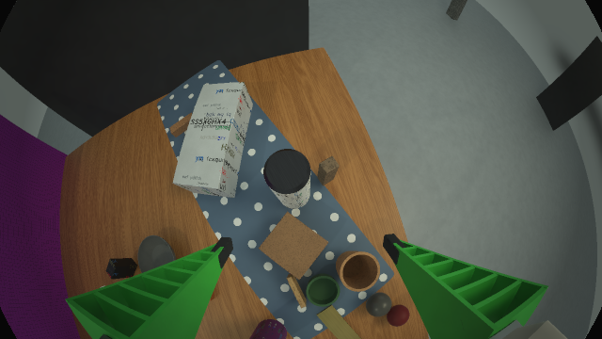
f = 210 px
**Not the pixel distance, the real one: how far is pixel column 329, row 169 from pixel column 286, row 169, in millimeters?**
82 mm

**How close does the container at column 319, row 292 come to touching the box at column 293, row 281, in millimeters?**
6 mm

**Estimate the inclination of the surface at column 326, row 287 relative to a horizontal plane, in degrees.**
0 degrees

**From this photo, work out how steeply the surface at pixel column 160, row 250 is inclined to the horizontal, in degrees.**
1 degree

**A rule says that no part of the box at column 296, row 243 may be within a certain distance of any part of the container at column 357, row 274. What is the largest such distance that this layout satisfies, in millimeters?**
30 mm

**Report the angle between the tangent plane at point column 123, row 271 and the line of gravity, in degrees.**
0 degrees

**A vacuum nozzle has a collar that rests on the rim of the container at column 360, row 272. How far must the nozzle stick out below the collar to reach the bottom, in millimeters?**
68 mm

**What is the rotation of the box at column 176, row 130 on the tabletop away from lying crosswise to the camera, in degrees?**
32 degrees

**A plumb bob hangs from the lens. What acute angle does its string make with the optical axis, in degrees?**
18 degrees

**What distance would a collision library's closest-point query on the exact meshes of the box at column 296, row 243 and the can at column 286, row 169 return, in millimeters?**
10 mm

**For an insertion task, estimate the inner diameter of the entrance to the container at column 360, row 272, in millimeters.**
48 mm

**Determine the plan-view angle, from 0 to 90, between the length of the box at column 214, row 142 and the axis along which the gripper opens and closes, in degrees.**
84 degrees

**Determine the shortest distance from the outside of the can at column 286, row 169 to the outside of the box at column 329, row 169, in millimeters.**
22 mm

